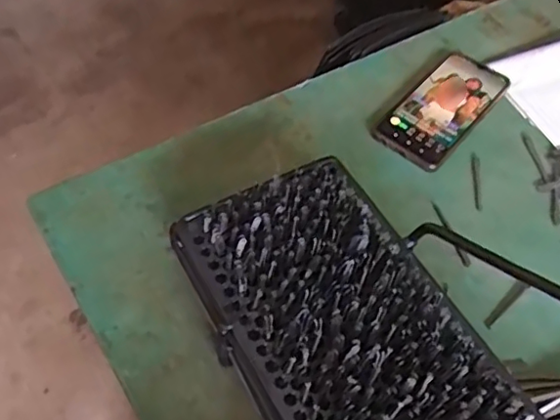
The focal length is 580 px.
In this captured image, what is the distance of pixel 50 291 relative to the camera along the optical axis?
44.90 inches

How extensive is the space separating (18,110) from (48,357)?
1.953 ft

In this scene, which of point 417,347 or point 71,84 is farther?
point 71,84

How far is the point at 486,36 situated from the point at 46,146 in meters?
1.027

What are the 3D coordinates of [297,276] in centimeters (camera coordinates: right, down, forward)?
(1.2, 4.5, 38.7)

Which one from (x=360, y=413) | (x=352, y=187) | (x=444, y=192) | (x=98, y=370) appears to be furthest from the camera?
(x=98, y=370)

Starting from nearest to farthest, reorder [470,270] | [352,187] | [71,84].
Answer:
[352,187] → [470,270] → [71,84]

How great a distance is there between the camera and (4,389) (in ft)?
3.331

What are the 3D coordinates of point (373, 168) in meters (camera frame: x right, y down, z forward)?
(0.091, -0.040, 0.561)

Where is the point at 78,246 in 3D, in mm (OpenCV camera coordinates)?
(-166, 30, 477)

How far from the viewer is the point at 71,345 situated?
3.485ft

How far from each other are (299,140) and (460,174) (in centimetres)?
15.8

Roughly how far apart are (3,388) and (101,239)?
2.268ft

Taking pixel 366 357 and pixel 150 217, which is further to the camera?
pixel 150 217

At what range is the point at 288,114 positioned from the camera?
23.05 inches

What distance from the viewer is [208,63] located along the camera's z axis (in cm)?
146.2

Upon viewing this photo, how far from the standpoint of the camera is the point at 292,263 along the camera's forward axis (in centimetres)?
39.3

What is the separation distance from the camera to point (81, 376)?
1052 mm

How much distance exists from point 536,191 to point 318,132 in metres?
0.216

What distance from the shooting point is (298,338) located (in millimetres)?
367

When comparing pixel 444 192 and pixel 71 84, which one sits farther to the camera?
pixel 71 84

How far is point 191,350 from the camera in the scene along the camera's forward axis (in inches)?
16.95

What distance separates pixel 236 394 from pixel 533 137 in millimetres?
399
